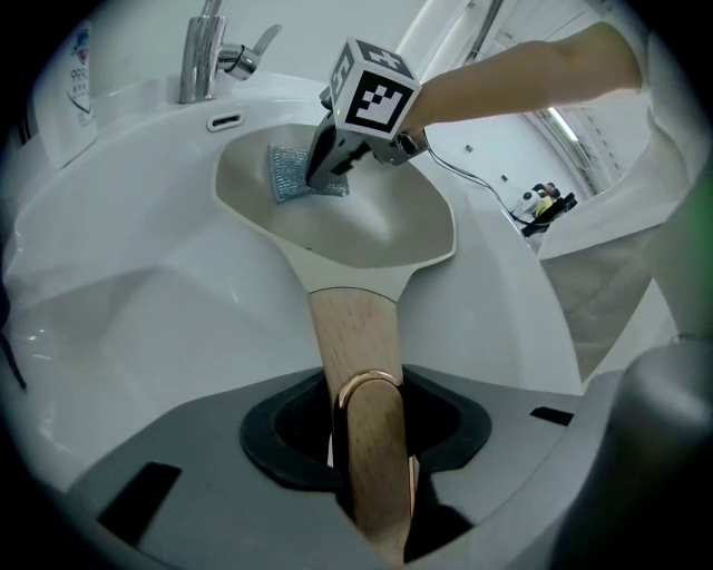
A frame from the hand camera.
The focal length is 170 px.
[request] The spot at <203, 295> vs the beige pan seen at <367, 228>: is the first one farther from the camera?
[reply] no
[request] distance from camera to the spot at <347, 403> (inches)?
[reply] ~2.5 inches
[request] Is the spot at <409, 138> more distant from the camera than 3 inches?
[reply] yes
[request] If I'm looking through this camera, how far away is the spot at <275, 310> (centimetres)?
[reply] ~15.5 centimetres
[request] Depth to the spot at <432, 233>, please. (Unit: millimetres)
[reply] ~211 millimetres
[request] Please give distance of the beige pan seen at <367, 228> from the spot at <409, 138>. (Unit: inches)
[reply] ~5.5 inches
